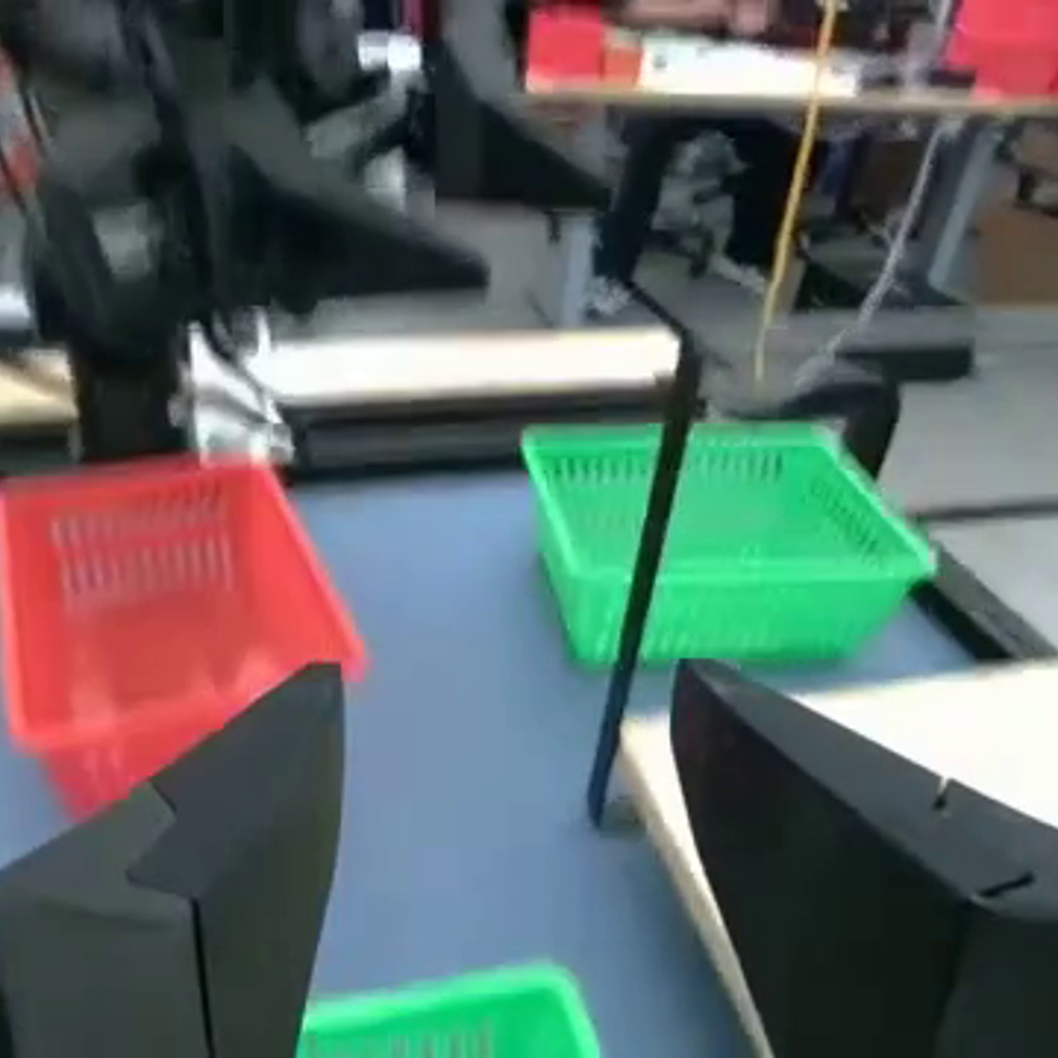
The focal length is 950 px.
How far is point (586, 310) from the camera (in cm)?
293.9
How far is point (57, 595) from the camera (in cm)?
41.1
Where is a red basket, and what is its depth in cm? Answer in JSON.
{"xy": [171, 606], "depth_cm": 41.9}
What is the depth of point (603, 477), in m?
0.47
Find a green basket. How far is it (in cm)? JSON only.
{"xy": [818, 568], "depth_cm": 38.3}
